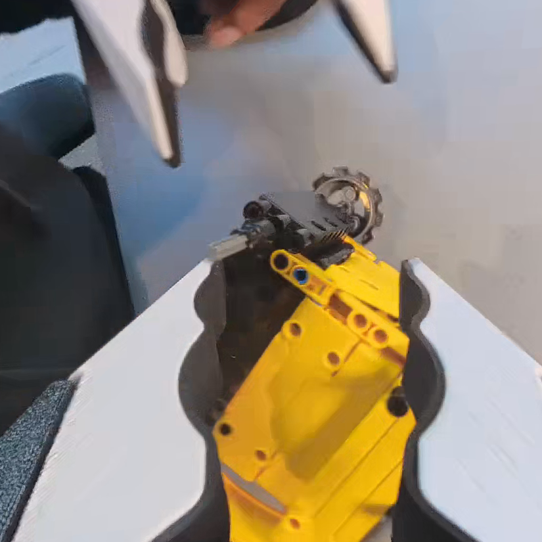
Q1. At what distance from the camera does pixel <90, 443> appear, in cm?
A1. 8.1

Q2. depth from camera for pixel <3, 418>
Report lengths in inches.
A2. 9.3

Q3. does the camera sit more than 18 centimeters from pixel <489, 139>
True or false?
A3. True.

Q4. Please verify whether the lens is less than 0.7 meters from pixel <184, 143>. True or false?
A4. True.

